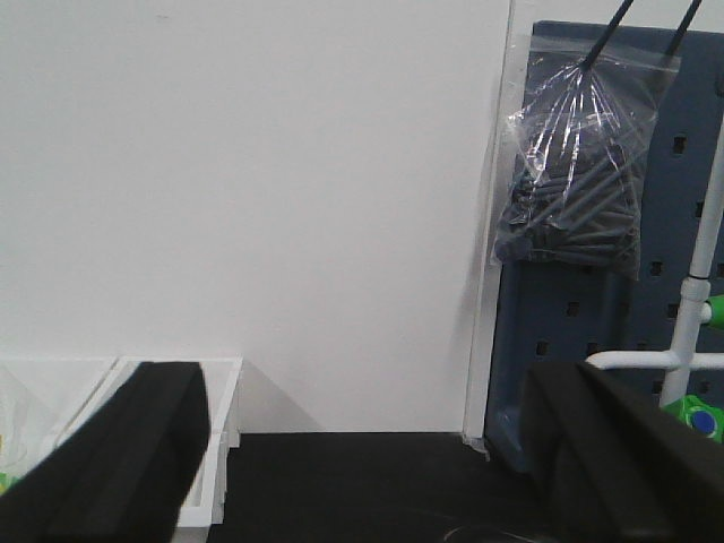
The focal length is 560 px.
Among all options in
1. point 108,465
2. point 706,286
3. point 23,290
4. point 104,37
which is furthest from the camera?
point 23,290

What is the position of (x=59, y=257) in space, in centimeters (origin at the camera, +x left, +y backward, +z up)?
(37.1, -69.5, -0.4)

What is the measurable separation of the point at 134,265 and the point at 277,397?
0.850ft

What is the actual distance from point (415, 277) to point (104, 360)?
41.8cm

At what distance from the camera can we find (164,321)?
0.729 m

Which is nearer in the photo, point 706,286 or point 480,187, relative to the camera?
point 706,286

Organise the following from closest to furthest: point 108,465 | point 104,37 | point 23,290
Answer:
point 108,465 < point 104,37 < point 23,290

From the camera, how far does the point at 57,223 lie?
68.4cm

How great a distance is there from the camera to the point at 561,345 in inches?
29.59

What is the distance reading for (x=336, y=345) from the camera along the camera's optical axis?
758 millimetres

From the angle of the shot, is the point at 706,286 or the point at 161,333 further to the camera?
the point at 161,333

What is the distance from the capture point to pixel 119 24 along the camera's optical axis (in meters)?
0.631

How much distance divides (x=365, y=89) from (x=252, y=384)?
0.415m

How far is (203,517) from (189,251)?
314mm

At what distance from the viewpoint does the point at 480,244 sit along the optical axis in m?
0.736

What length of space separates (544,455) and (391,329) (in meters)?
0.665

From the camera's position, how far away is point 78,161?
66.6 centimetres

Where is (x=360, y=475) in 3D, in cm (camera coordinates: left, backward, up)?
(0.0, -70.0, -27.7)

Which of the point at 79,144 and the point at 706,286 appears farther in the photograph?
the point at 79,144

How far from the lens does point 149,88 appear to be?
652 millimetres

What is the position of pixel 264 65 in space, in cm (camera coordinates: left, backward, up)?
(11.2, -65.6, 22.1)

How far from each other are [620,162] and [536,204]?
0.108m

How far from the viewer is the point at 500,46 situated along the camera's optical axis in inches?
26.53
